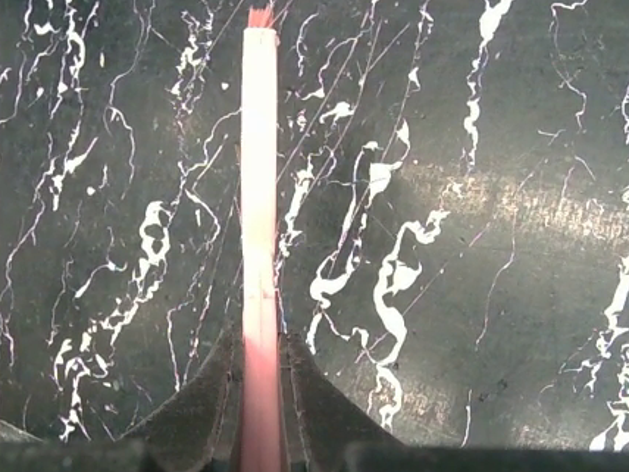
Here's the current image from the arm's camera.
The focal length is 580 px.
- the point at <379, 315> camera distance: 35 centimeters
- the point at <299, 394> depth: 10 centimeters
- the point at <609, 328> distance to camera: 32 centimeters
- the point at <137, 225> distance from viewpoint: 40 centimeters
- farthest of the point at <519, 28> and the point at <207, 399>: The point at <519, 28>
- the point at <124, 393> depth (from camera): 40 centimeters
